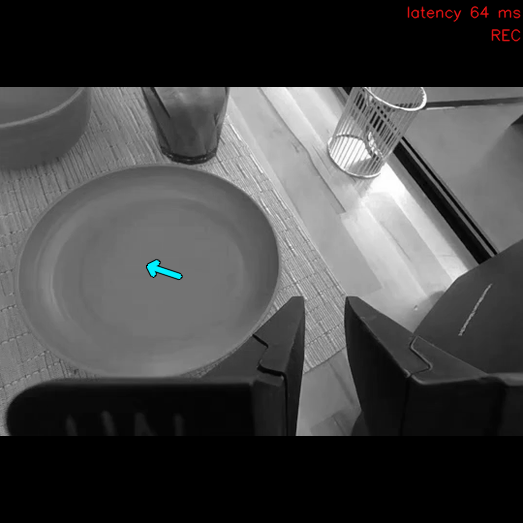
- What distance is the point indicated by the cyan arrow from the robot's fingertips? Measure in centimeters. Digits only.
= 21.2
